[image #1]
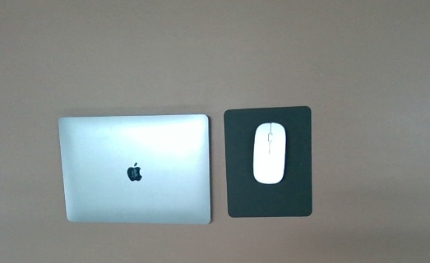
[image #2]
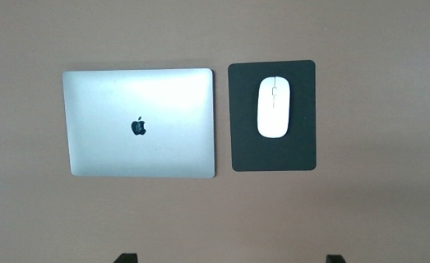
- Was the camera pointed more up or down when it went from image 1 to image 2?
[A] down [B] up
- A
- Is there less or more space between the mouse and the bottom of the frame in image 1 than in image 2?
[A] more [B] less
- B
